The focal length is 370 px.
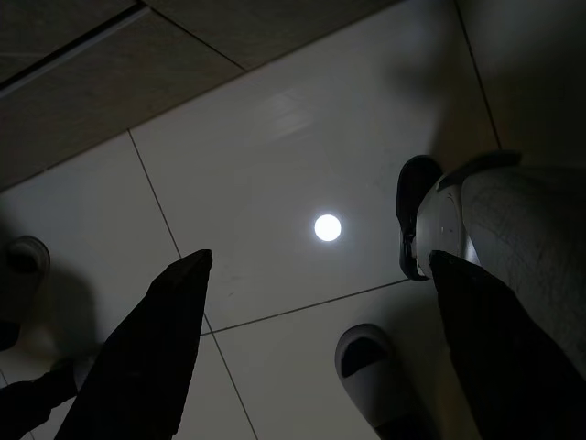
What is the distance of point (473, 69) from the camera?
50.1 centimetres

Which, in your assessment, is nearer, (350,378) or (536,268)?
(536,268)

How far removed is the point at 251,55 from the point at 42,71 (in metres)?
0.246

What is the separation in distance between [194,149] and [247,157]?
0.093 m

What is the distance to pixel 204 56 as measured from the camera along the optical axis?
1.464 ft

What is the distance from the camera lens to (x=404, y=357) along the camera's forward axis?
62.5 centimetres

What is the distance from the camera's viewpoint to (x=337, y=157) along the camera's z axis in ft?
1.845

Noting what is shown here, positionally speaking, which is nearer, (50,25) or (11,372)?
(50,25)

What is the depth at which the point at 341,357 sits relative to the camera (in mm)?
593

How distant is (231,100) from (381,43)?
23.8cm

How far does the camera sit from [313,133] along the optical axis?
1.831 ft

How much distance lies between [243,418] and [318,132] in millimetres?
560

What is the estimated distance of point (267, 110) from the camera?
0.559 m

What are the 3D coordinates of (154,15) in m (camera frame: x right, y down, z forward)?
(-0.126, -0.194, 0.331)

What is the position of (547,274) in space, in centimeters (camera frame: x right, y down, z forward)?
(9.2, 1.8, 12.7)

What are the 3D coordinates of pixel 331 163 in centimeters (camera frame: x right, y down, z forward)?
(6.6, -9.4, 56.6)

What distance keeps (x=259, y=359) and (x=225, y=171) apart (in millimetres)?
354

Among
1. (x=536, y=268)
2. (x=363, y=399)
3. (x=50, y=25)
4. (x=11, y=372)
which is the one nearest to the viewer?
(x=536, y=268)

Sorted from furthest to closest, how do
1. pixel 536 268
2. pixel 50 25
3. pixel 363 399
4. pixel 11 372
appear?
pixel 11 372
pixel 363 399
pixel 50 25
pixel 536 268

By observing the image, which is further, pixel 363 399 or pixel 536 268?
pixel 363 399

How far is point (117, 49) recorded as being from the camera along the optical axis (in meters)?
0.366

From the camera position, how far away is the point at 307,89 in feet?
1.769

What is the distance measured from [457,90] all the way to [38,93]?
21.11 inches
